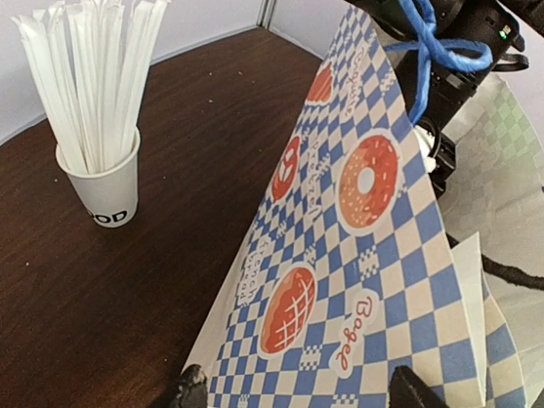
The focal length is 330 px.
Less than 100 millimetres between the lens and the surface at x=454, y=293?
Options: Yes | No
=> Yes
What's the depth to the surface at x=314, y=73?
Options: 2511 millimetres | 663 millimetres | 4889 millimetres | 1290 millimetres
=> 663 millimetres
I'm trying to figure out if the surface at x=147, y=304 or the surface at x=407, y=268 is closer to the camera. Which?
Options: the surface at x=407, y=268 | the surface at x=147, y=304
=> the surface at x=407, y=268
How much farther than the surface at x=109, y=310 is the surface at x=189, y=169 from the camera?
Options: 241 millimetres | 74 millimetres | 133 millimetres
=> 133 millimetres
Does the gap between the lens and the surface at x=250, y=187 exceed 200 millimetres?
Options: Yes | No
=> Yes
What's the spatial distance between the surface at x=250, y=187 and the surface at x=407, y=268?
Options: 74 millimetres | 358 millimetres | 786 millimetres | 163 millimetres
=> 358 millimetres
Between the surface at x=147, y=304 and the surface at x=454, y=293, what's the distance?
Options: 316 millimetres | 158 millimetres
=> 316 millimetres
What distance separates the surface at x=109, y=310 from the surface at x=314, y=73?
Options: 589 millimetres | 173 millimetres | 94 millimetres | 320 millimetres
=> 589 millimetres
